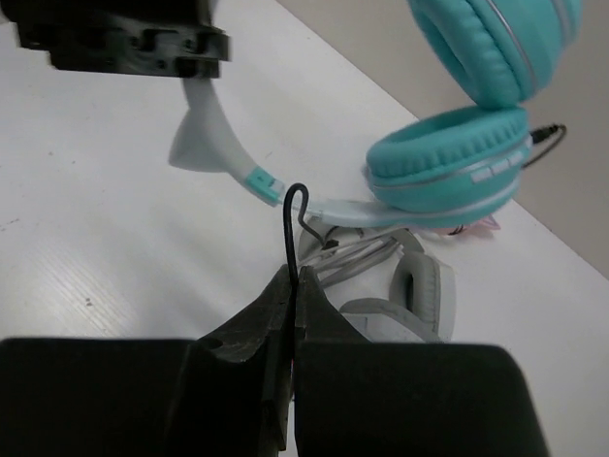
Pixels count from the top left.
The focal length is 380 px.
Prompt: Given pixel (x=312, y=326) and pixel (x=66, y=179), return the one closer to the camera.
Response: Pixel (x=312, y=326)

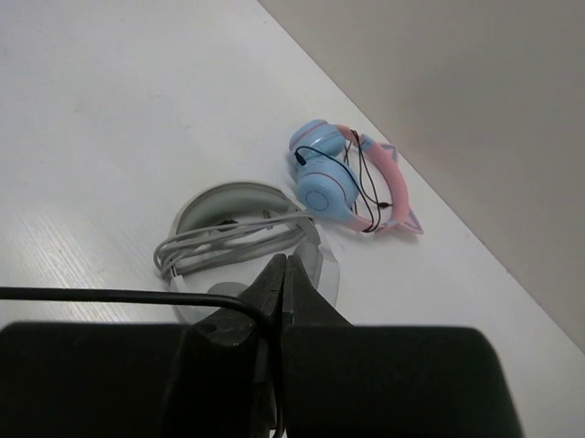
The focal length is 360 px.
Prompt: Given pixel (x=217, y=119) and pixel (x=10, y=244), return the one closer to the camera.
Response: Pixel (x=10, y=244)

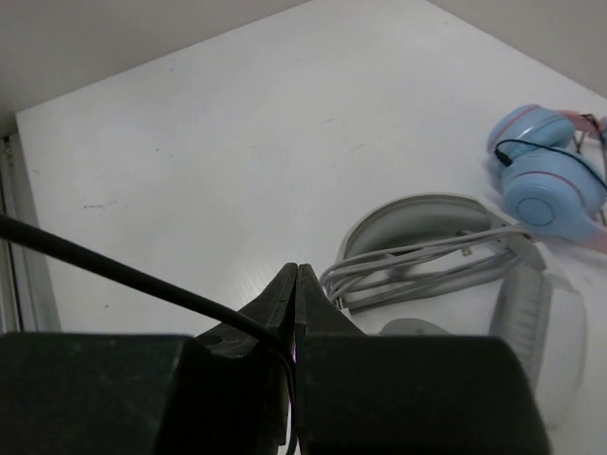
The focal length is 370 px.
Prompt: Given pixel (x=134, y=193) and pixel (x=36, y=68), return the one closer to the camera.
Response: Pixel (x=134, y=193)

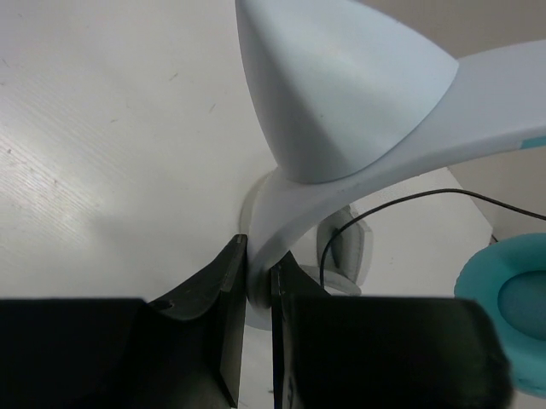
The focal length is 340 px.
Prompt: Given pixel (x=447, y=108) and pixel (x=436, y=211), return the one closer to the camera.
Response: Pixel (x=447, y=108)

